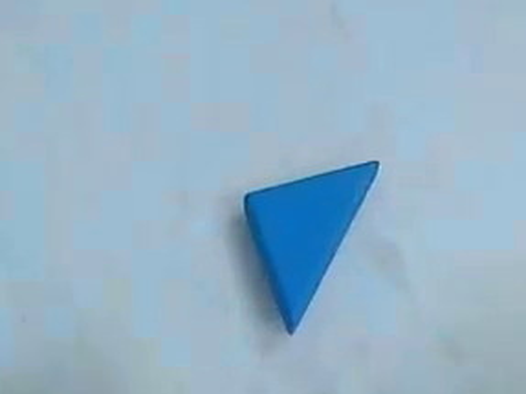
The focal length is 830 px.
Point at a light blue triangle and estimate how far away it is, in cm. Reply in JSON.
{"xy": [308, 231], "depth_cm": 18.3}
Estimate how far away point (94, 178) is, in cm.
18.8
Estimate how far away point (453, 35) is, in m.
0.217
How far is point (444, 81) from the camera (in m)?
0.212
